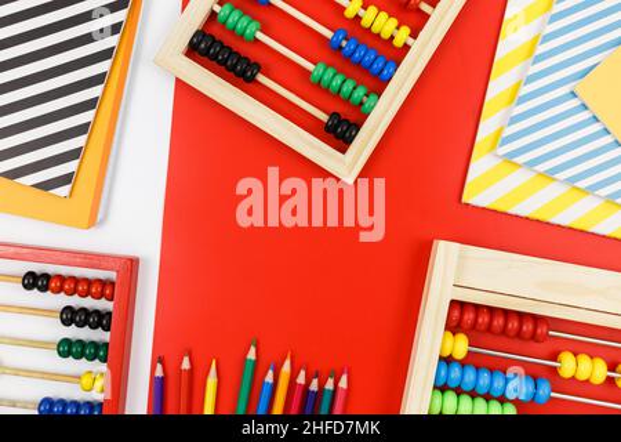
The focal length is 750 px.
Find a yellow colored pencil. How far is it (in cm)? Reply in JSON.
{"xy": [282, 387], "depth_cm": 49.2}
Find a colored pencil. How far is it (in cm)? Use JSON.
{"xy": [247, 380], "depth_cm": 49.4}
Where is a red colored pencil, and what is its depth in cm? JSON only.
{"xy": [298, 394], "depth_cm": 49.0}
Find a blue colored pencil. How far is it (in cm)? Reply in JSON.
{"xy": [267, 392], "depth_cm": 49.0}
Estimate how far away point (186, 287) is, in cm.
50.5
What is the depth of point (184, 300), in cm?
50.5
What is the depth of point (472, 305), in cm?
47.0
